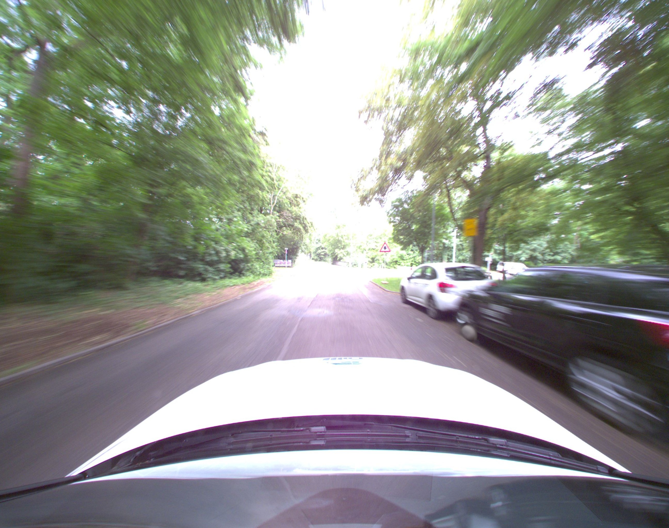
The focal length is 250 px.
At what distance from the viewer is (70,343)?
4430mm

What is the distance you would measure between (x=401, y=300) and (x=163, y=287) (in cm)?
917

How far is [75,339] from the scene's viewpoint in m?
4.53

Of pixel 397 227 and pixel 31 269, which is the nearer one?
pixel 31 269

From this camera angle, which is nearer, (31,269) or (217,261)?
(31,269)

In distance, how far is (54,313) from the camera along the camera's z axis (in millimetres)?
5467

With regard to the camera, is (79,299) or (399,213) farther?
(399,213)

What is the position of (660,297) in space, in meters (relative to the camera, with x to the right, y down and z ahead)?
(2.83, 0.30, 2.20)

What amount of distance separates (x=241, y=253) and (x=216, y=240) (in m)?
1.59

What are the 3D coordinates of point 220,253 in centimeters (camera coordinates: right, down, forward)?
(-605, -45, 1274)

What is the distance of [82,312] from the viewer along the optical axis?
588 centimetres

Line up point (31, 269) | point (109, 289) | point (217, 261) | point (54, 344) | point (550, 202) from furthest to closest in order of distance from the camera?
point (550, 202), point (217, 261), point (109, 289), point (31, 269), point (54, 344)

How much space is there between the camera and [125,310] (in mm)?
6552

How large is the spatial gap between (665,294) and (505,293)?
1.77m

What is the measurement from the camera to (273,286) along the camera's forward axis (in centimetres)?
1537

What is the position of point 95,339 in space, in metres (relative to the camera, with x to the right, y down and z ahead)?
(-4.66, 1.46, 4.78)

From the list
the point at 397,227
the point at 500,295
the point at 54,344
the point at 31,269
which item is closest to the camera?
the point at 500,295

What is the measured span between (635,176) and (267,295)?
1870 centimetres

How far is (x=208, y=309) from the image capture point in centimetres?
824

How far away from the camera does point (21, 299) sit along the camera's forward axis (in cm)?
567

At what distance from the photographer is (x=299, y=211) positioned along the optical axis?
25044 mm

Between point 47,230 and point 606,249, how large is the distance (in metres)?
32.9

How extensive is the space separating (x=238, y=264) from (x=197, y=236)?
446cm
